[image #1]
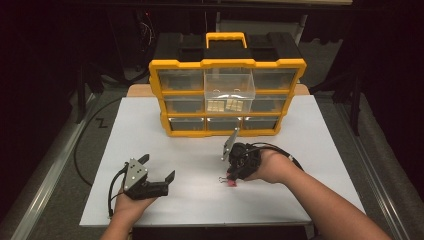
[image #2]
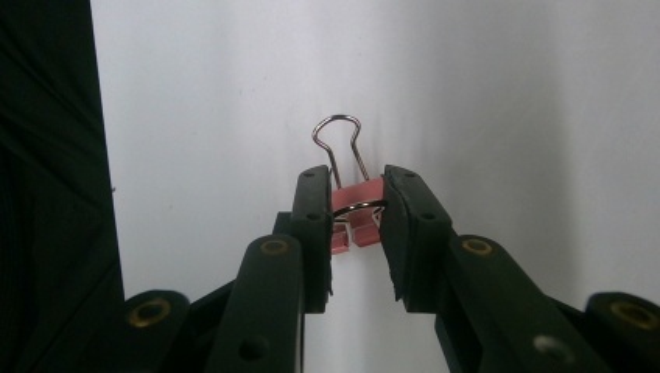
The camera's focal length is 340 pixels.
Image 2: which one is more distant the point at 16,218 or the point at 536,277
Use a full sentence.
Seen from the camera, of the point at 16,218 and the point at 536,277 the further one is the point at 16,218.
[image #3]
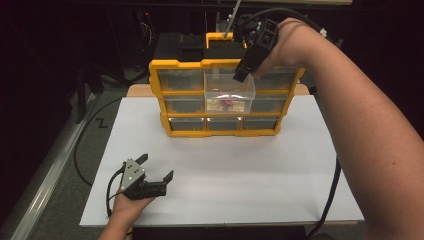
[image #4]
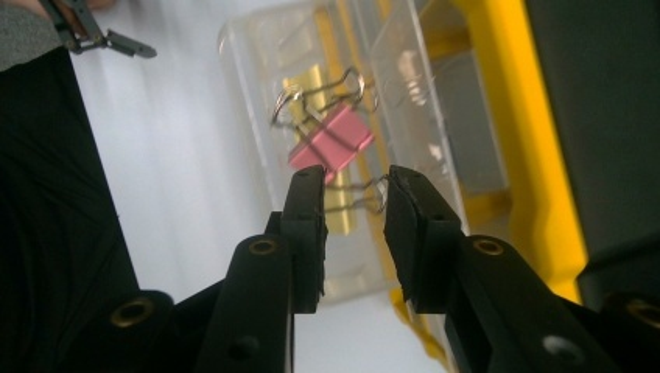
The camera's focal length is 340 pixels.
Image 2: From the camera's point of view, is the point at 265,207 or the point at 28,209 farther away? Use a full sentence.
Seen from the camera, of the point at 28,209 and the point at 265,207 the further one is the point at 28,209.
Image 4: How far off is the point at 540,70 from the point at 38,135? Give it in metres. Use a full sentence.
The real-world distance between the point at 38,135 and the point at 540,70 is approximately 0.558 m.
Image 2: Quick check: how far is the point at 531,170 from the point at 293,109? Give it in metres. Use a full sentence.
The real-world distance between the point at 531,170 and the point at 293,109 is approximately 0.114 m.
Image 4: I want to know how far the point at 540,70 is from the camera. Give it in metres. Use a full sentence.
Measured from the camera, the point at 540,70 is 0.117 m away.
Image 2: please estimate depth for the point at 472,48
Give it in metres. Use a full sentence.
The distance from the camera to the point at 472,48 is 0.157 m.
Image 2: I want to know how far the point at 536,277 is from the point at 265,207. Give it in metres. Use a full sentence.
The point at 265,207 lies at a distance from the point at 536,277 of about 0.129 m.
